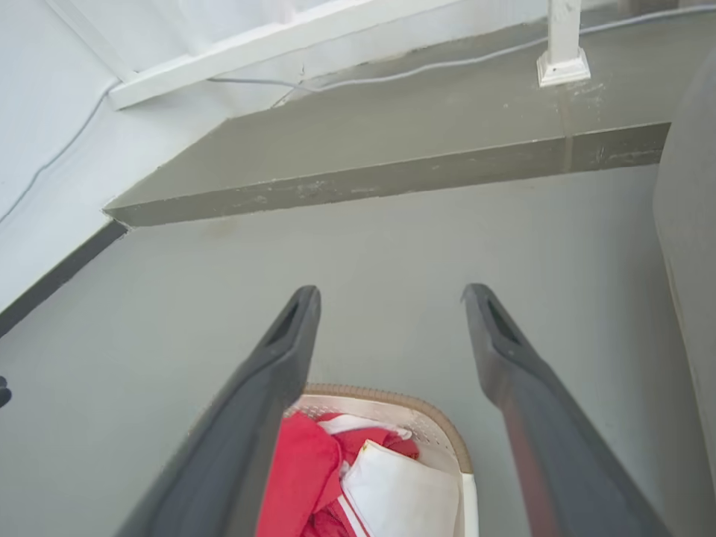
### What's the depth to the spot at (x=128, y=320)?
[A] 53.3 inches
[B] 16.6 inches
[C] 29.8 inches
C

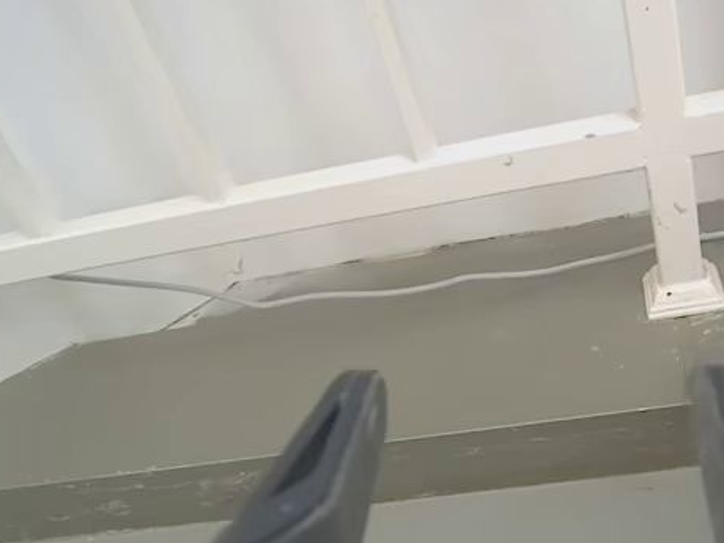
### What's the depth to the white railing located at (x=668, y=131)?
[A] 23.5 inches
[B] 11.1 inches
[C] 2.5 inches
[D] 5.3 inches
A

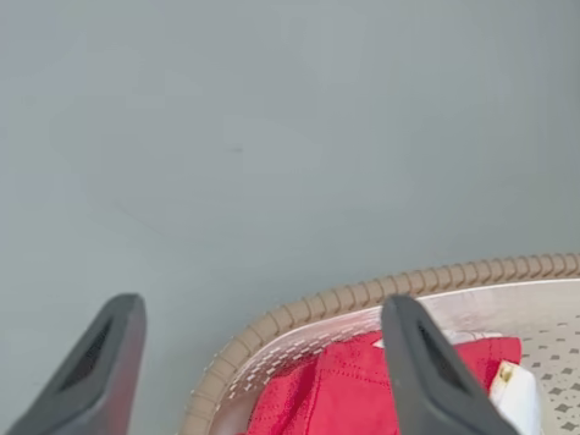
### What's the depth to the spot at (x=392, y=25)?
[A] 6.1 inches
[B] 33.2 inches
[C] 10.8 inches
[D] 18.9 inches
D

